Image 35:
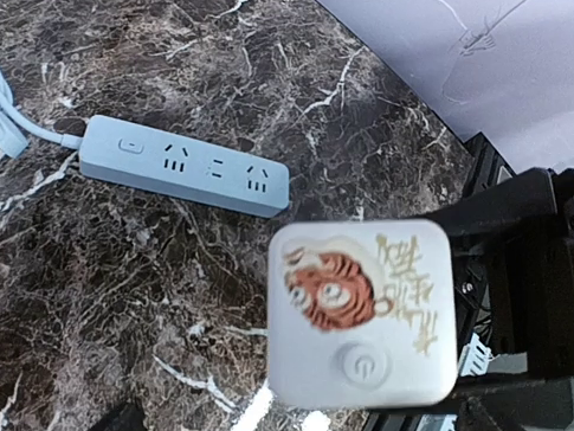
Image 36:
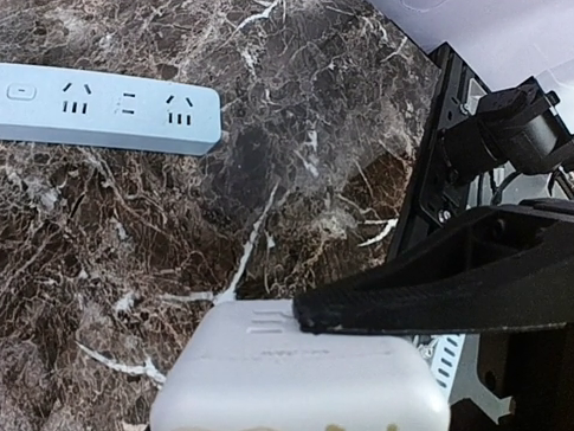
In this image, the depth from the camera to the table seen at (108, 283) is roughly 9 inches.
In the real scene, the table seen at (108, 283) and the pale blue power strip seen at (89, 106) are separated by 4 inches, point to point.
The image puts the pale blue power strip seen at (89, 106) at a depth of 9 inches.
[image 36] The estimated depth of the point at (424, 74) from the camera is 19 inches.
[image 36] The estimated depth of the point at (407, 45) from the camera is 19 inches.
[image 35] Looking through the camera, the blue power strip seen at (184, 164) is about 12 inches away.
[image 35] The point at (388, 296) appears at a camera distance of 4 inches.
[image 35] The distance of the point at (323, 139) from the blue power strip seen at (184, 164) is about 7 inches.
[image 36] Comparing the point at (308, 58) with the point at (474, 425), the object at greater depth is the point at (308, 58).
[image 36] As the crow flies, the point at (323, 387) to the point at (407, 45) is 20 inches.
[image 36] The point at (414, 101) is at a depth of 18 inches.
